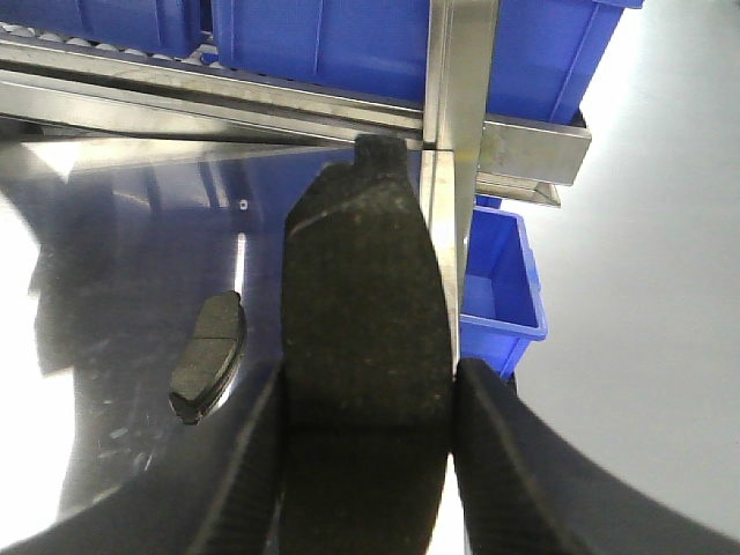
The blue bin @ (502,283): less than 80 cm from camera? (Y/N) N
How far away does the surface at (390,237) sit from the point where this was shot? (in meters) Maybe 0.110 m.
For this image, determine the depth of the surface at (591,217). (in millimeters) About 1909 mm.
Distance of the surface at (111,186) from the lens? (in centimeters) The depth is 57.7 cm.
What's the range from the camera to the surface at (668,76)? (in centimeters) Looks like 297.6 cm.
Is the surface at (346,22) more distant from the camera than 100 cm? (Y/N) N
